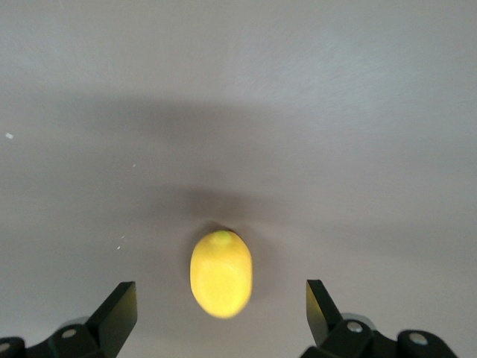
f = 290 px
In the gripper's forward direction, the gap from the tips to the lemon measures 9.2 cm.
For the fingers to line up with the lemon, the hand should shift 0.6 cm to the left.
